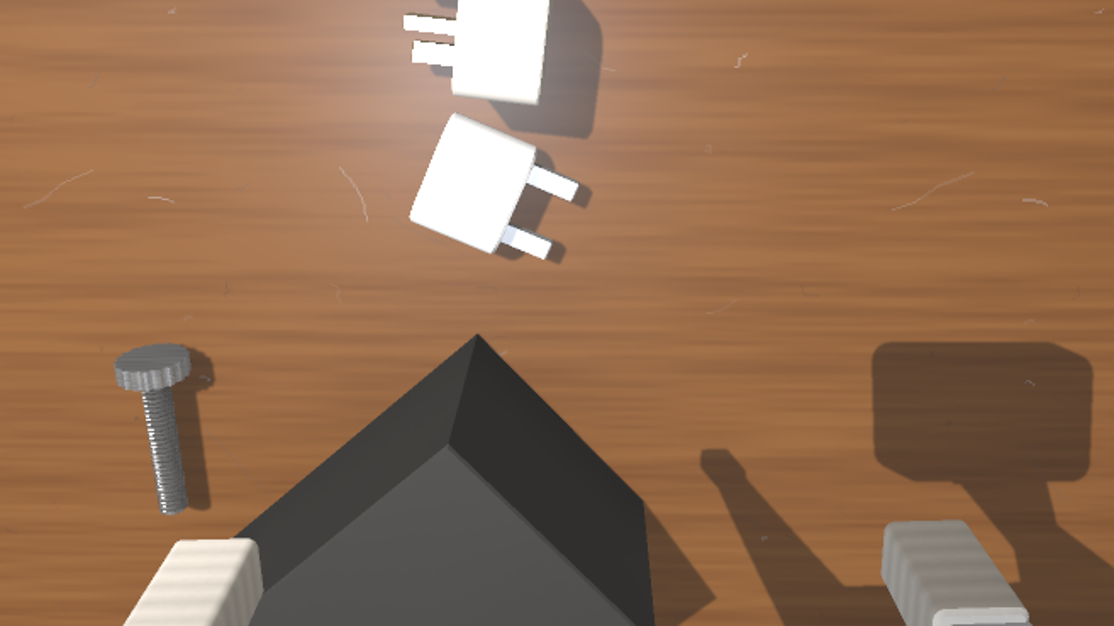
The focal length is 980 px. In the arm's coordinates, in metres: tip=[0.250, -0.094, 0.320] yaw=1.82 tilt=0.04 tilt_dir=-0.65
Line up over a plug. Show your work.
Plug: pixel (484, 187)
Where the gripper would land: (582, 128)
Gap right in the picture ≈ -0.031 m
Gap up in the picture ≈ -0.014 m
Picture right, in the arm's axes = (cos(yaw), sin(yaw)) = (cos(1.82), sin(1.82)) = (-0.247, 0.969)
Picture up, in the arm's axes = (-sin(yaw), cos(yaw)) = (-0.969, -0.247)
Move = gap right × picture right + gap up × picture up = -0.031 × (-0.247, 0.969) + (-0.014) × (-0.969, -0.247) = (0.021, -0.027) m
Goal = tip + move = (0.250, -0.094) + (0.021, -0.027) = (0.271, -0.121) m
Distance to move = √(0.021² + (-0.027)²) = 0.034 m
Lined up to begin with (within 0.02 m)? 0.034 ≥ 0.02, so no
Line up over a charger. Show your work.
Charger: pixel (490, 27)
Where the gripper would land: (582, 128)
Gap right in the picture ≈ -0.026 m
Gap up in the picture ≈ 0.037 m
Picture right, in the arm's axes = (cos(yaw), sin(yaw)) = (cos(1.82), sin(1.82)) = (-0.247, 0.969)
Picture up, in the arm's axes = (-sin(yaw), cos(yaw)) = (-0.969, -0.247)
Move = gap right × picture right + gap up × picture up = -0.026 × (-0.247, 0.969) + 0.037 × (-0.969, -0.247) = (-0.029, -0.034) m
Goal = tip + move = (0.250, -0.094) + (-0.029, -0.034) = (0.221, -0.128) m
Distance to move = √((-0.029)² + (-0.034)²) = 0.045 m
Lined up to begin with (within 0.02 m)? 0.045 ≥ 0.02, so no
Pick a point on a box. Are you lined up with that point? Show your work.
Box: pixel (458, 518)
Where the gripper would land: (582, 128)
Gap right in the picture ≈ -0.037 m
Gap up in the picture ≈ -0.097 m
Picture right, in the arm's axes = (cos(yaw), sin(yaw)) = (cos(1.82), sin(1.82)) = (-0.247, 0.969)
Picture up, in the arm's axes = (-sin(yaw), cos(yaw)) = (-0.969, -0.247)
Move = gap right × picture right + gap up × picture up = -0.037 × (-0.247, 0.969) + (-0.097) × (-0.969, -0.247) = (0.103, -0.012) m
Goal = tip + move = (0.250, -0.094) + (0.103, -0.012) = (0.353, -0.106) m
Distance to move = √(0.103² + (-0.012)²) = 0.104 m
Lined up (within 0.02 m)? 0.104 ≥ 0.02, so no
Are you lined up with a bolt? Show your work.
Bolt: pixel (158, 397)
Where the gripper would land: (582, 128)
Gap right in the picture ≈ -0.149 m
Gap up in the picture ≈ -0.089 m
Picture right, in the arm's axes = (cos(yaw), sin(yaw)) = (cos(1.82), sin(1.82)) = (-0.247, 0.969)
Picture up, in the arm's axes = (-sin(yaw), cos(yaw)) = (-0.969, -0.247)
Move = gap right × picture right + gap up × picture up = -0.149 × (-0.247, 0.969) + (-0.089) × (-0.969, -0.247) = (0.123, -0.122) m
Goal = tip + move = (0.250, -0.094) + (0.123, -0.122) = (0.373, -0.216) m
Distance to move = √(0.123² + (-0.122)²) = 0.173 m
Lined up (within 0.02 m)? 0.173 ≥ 0.02, so no
